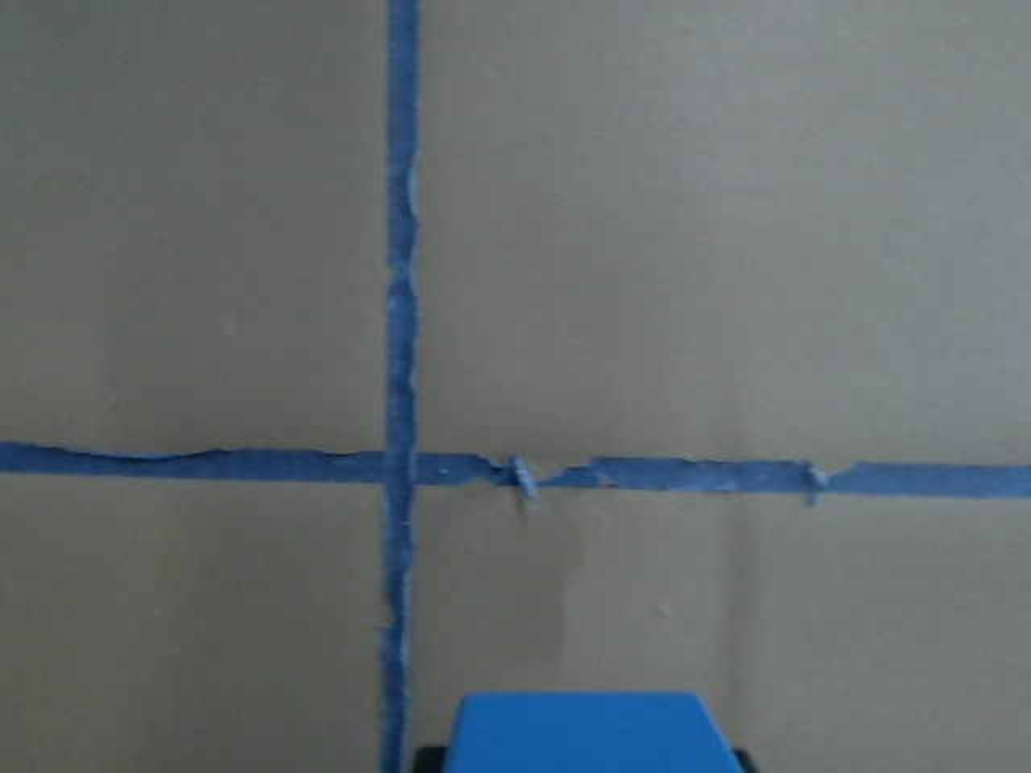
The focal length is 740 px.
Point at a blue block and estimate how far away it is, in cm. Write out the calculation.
Pixel: (506, 731)
Endpoints: (455, 732), (719, 732)
Size in the image = 719 - 455 = 264 px
Real size ≈ 4.9 cm
Distance from the camera = focal length · real size / size in the image = 740 · 4.9 / 264 = 13.7 cm
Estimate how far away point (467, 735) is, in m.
0.138
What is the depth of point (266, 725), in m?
0.226
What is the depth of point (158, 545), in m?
0.230
